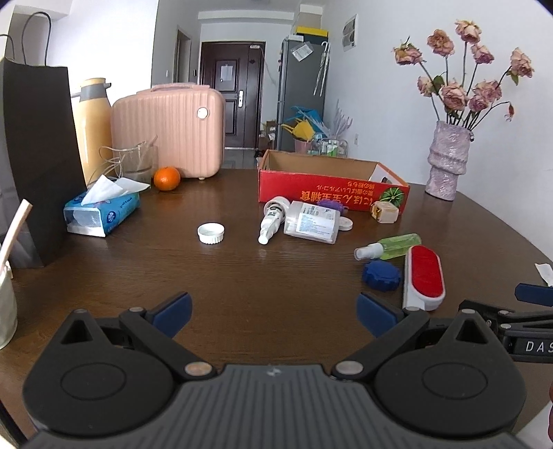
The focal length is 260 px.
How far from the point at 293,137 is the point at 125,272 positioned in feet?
9.886

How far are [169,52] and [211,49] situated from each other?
1.650 m

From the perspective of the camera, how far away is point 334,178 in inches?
20.08

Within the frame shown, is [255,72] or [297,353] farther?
[255,72]

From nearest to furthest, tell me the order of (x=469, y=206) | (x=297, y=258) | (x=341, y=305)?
(x=341, y=305), (x=297, y=258), (x=469, y=206)

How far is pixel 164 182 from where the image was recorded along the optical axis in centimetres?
55.6

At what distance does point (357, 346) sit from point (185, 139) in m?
0.582

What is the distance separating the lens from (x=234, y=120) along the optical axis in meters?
4.579

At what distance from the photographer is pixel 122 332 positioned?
7.9cm

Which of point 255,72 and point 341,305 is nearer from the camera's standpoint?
point 341,305

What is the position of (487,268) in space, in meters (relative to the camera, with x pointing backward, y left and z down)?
(-0.365, -0.405, 0.074)

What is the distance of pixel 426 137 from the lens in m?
1.080

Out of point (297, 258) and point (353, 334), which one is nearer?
point (353, 334)

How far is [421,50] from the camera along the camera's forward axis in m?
0.964

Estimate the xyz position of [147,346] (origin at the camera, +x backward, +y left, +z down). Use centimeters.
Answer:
(-6.6, 3.9, 3.5)

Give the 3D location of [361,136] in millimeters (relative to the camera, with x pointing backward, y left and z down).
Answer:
(-1899, -688, -750)

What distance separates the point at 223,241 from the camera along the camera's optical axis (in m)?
0.400

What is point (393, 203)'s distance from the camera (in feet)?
1.746

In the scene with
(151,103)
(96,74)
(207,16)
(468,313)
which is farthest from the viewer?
(207,16)

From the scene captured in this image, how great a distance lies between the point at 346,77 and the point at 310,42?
1013 mm

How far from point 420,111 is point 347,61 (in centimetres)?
139.3

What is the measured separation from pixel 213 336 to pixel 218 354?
0.078 feet

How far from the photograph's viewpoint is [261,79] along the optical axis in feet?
13.925
